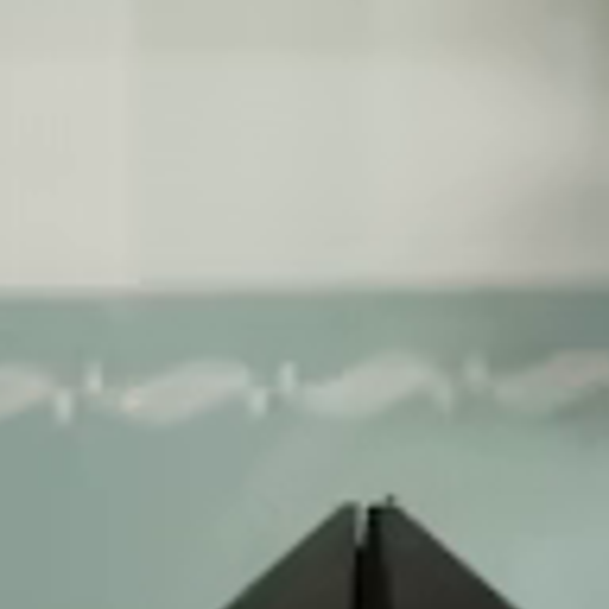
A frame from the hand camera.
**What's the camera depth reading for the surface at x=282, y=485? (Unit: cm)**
30.0 cm.

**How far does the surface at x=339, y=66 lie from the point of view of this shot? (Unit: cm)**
27.3 cm.

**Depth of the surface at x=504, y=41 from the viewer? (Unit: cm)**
27.6 cm.

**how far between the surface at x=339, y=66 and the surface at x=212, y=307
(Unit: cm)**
5.3 cm.

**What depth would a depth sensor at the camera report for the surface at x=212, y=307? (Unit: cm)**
28.7 cm.

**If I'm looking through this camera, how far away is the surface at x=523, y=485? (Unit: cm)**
30.7 cm.

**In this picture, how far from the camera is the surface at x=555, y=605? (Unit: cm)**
31.7 cm.

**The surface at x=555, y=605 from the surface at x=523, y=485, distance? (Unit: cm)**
3.0 cm.

